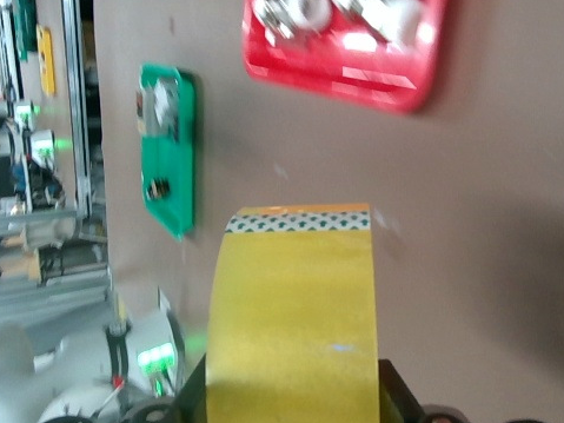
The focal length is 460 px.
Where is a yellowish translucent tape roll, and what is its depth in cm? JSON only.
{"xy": [292, 345], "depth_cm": 14.0}
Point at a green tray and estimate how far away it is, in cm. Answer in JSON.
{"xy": [167, 153], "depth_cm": 98.6}
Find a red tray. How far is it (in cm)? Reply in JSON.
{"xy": [339, 63], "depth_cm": 49.2}
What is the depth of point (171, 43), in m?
0.905
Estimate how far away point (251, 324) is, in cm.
14.5
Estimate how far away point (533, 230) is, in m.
0.343
